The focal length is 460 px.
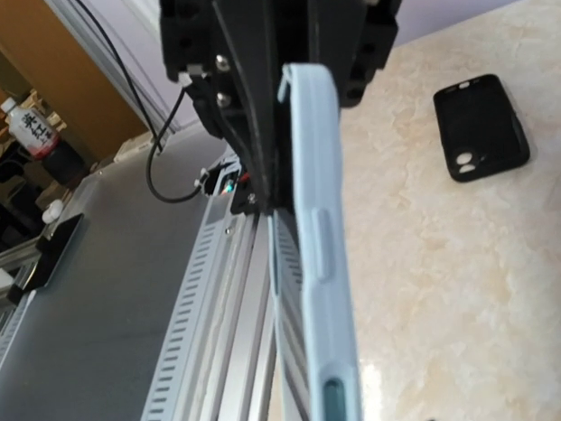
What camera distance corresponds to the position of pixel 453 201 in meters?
0.390

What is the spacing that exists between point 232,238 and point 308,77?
0.406 meters

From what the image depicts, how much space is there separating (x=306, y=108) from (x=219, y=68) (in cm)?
7.3

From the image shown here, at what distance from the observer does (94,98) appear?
1512 mm

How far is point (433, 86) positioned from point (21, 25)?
139.0cm

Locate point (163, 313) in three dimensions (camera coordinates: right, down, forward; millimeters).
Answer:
(-127, 112, 483)

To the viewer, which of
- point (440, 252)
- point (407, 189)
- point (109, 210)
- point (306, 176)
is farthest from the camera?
point (109, 210)

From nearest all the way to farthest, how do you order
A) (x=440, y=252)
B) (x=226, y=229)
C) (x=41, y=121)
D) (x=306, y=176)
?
(x=306, y=176), (x=440, y=252), (x=226, y=229), (x=41, y=121)

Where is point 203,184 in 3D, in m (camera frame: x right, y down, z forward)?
(-0.107, -0.036, 0.635)

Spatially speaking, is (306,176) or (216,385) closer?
(306,176)

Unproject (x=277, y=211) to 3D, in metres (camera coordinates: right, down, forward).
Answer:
(-0.001, 0.000, 0.150)

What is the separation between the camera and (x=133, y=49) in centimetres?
74.3

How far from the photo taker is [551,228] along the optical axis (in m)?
0.319

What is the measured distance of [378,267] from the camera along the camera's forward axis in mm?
384

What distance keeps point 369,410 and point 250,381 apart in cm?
10.9

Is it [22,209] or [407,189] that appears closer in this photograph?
[407,189]

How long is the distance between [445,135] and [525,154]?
0.089 m

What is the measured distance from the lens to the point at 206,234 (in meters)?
0.547

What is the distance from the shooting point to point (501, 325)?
0.953 ft

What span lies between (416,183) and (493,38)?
0.859 ft

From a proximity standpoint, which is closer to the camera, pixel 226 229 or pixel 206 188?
pixel 226 229

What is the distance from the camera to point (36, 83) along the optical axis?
1459 mm

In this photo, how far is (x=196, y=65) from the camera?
0.201m
